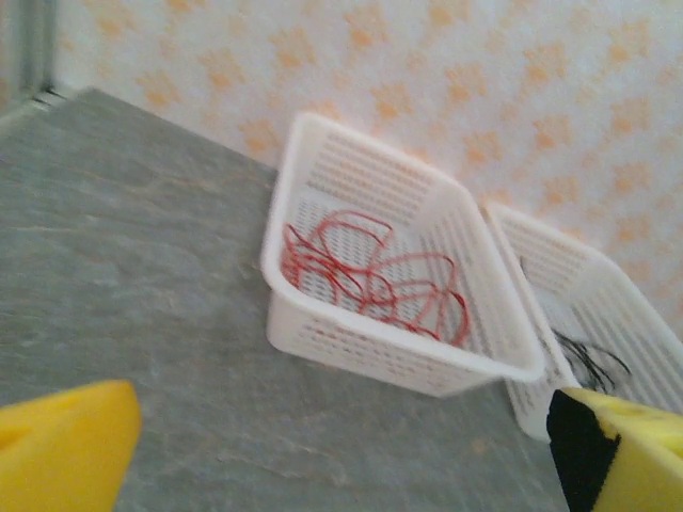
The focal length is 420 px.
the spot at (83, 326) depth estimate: 0.317 m
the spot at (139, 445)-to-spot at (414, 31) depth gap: 0.224 m
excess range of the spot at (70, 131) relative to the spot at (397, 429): 0.093 m
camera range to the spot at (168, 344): 0.338 m
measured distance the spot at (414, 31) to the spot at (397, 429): 0.445 m
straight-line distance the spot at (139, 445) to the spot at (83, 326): 0.103 m
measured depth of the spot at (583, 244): 0.657 m
